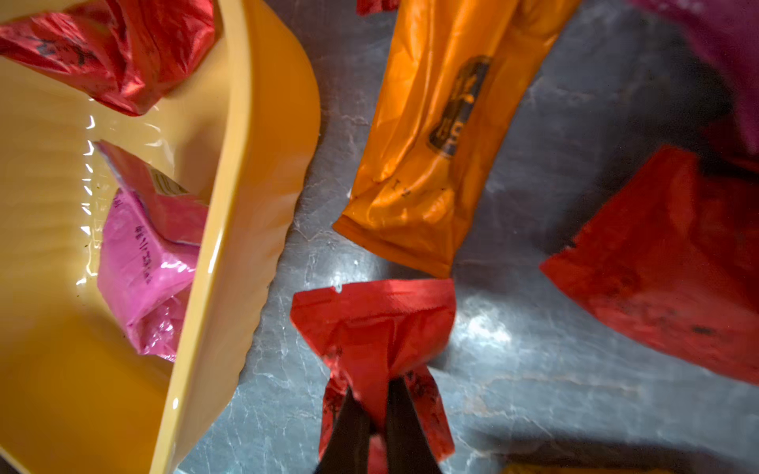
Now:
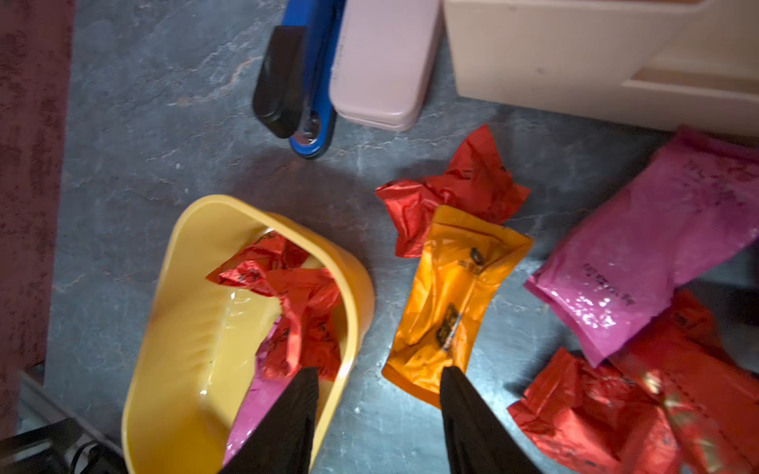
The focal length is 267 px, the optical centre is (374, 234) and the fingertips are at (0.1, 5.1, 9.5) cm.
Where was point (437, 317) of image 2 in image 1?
[434, 107]
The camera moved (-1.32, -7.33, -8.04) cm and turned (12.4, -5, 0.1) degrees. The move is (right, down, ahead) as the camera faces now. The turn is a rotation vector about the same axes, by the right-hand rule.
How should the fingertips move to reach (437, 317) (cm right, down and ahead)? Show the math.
Same point in image 1: (434, 107)
Lens distortion: small
Corrected for the turn = (434, 107) rotated by (-12.4, 5, -0.1) degrees = (453, 170)
Shift in y = 170 - 317 = -147 px
Pixels from centre = 170 - 234 = -64 px
Depth = (focal length · move down - pixels from centre · move ahead) / shift = (267 · (-7.33) - (-64) · (-8.04)) / (-147) = (-1957.11 - 514.56) / (-147) = -2471.67 / (-147) = 16.8 cm
Right of the camera ≈ 4.0 cm
Down from the camera ≈ 4.9 cm
Offset = (right, down, depth) - fingertips = (4.0, 4.9, 16.8) - (0.1, 5.1, 9.5) = (3.9, -0.2, 7.3) cm
If I closed now, would that point be between the fingertips? no
